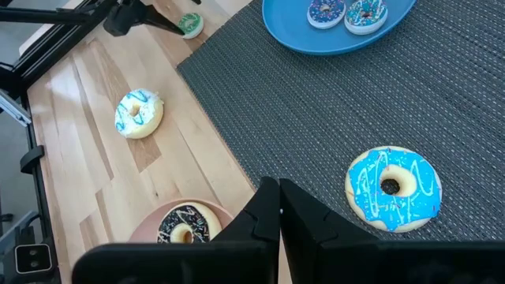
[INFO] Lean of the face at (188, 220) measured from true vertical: 79°
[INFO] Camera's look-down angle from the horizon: 60°
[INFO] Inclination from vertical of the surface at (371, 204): 81°
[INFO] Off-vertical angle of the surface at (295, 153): 89°
